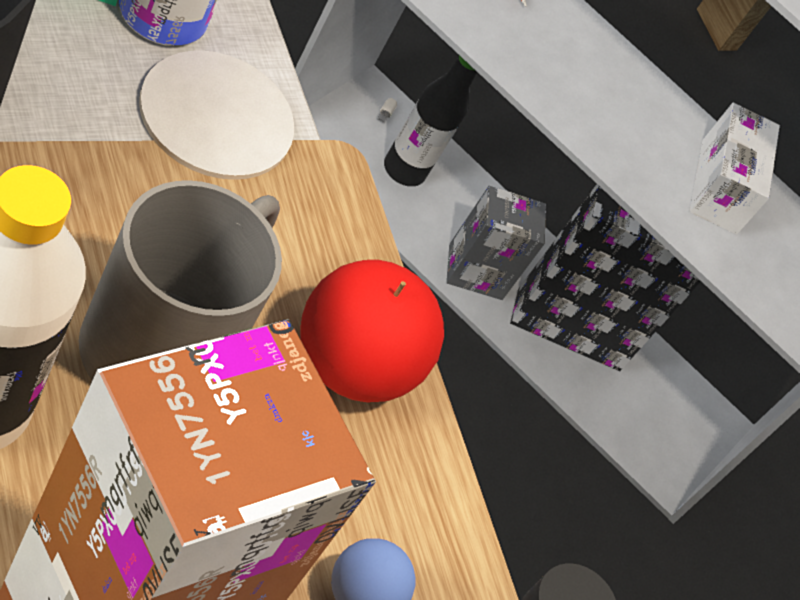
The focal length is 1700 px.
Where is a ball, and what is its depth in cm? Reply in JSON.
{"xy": [373, 572], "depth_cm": 78.3}
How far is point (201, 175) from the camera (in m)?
0.927
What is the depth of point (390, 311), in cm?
83.6
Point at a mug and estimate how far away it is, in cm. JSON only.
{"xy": [190, 265], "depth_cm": 85.1}
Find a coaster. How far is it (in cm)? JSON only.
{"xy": [216, 115], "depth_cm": 95.0}
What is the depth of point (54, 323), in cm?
71.2
